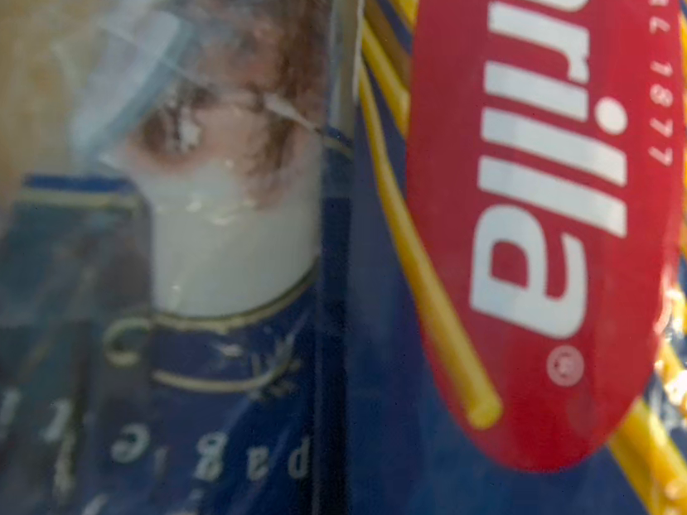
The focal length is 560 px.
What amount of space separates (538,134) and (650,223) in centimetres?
1.5

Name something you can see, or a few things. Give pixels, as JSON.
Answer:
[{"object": "navy-ended clear bag", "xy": [130, 248]}]

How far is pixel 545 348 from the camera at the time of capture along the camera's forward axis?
0.053 meters

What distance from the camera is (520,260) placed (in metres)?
0.056

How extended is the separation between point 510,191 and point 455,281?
0.035ft

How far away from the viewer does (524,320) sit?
0.178ft

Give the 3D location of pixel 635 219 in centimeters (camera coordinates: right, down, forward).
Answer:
(3.0, -0.4, 5.3)

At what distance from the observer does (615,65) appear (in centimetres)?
5.7

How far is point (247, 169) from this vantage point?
0.255 ft

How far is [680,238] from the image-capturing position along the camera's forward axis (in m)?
0.053

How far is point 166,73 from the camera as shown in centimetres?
7.9

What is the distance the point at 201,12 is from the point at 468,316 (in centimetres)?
5.1

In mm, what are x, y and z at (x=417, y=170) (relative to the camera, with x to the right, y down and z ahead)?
(8, -9, 62)

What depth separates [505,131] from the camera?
5.9 cm
